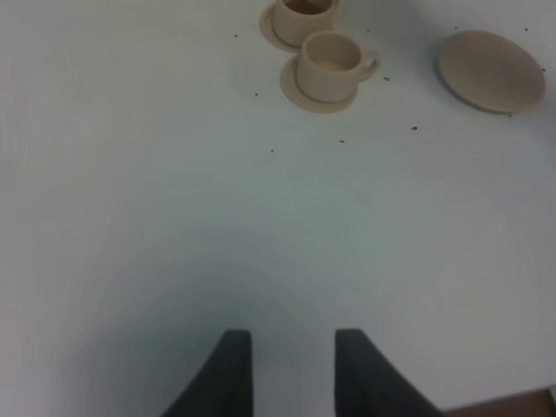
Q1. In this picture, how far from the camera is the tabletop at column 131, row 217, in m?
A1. The depth is 0.376 metres.

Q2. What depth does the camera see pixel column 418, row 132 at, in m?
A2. I'd estimate 0.451 metres.

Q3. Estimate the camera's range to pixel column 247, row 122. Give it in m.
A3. 0.434 metres from the camera.

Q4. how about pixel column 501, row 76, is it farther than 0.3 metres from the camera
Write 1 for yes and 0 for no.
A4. 1

